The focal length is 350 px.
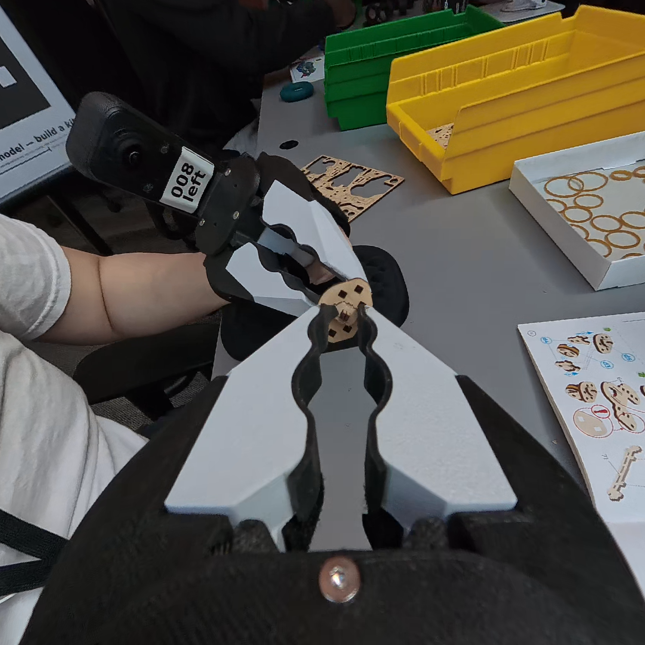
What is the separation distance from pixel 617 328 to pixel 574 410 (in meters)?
0.094

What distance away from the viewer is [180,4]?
765 mm

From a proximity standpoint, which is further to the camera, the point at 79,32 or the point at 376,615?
the point at 79,32

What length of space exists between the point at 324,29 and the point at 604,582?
1102mm

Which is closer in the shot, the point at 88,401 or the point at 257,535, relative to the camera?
the point at 257,535

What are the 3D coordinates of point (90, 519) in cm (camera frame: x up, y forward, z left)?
(-3.5, 6.3, 4.1)

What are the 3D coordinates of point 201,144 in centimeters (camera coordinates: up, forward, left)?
(48.7, 101.0, 32.9)

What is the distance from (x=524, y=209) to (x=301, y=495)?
0.422 metres

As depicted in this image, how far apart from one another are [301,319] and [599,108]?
0.471 metres

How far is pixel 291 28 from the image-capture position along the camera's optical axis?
0.832 meters

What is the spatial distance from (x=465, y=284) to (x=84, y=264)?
0.408m

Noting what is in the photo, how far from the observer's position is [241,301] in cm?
35.6

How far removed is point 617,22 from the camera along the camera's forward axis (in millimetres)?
434

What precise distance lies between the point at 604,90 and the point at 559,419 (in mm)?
371

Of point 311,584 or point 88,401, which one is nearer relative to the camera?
point 311,584

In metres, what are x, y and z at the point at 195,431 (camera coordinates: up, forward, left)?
(-0.025, 0.080, 0.028)

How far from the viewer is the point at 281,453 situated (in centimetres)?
7.3

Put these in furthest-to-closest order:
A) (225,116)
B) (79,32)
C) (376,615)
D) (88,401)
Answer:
(79,32)
(225,116)
(88,401)
(376,615)

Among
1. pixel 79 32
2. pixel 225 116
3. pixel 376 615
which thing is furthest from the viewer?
pixel 79 32

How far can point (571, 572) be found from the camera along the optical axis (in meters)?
0.050

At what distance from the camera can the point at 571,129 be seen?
390mm

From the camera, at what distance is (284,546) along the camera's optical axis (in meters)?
0.219

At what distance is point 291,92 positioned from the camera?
796 millimetres
